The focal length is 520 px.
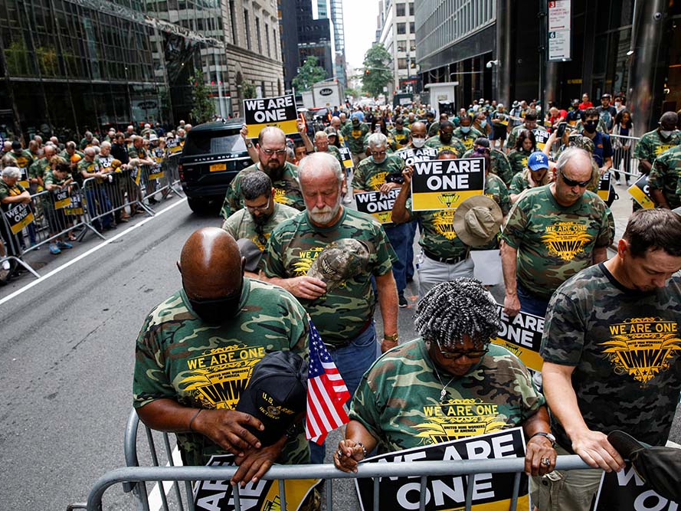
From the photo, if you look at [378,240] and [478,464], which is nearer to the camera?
[478,464]

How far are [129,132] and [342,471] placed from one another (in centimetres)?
2242

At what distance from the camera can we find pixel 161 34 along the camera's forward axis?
1408 inches

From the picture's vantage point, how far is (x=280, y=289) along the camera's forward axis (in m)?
2.45

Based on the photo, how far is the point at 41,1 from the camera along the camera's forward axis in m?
23.0

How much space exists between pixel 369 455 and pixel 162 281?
6.88 meters

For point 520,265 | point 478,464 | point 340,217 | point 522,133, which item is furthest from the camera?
point 522,133

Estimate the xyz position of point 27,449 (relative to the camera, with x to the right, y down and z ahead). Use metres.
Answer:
(-2.63, 1.63, 4.40)

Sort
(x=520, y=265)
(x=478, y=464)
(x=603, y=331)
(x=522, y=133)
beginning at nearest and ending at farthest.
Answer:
(x=478, y=464)
(x=603, y=331)
(x=520, y=265)
(x=522, y=133)

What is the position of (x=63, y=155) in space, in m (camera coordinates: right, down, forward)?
(-8.30, -3.01, 15.71)

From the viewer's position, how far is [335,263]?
3.23 m

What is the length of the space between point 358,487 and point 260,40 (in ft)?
230

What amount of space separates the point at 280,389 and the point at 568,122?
49.0 feet

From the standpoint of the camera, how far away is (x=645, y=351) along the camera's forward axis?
2.44 meters

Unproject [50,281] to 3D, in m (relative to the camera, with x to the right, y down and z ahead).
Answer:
(-5.08, 0.46, 9.18)

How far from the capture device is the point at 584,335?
2.48m

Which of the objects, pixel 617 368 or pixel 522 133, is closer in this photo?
pixel 617 368

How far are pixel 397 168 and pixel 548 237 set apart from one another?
10.4 ft

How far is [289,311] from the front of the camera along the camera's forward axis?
2363 millimetres

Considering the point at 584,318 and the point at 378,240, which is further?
the point at 378,240

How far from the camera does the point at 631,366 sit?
96.7 inches

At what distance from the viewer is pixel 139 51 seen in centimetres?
3273

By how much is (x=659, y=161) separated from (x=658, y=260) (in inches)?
157
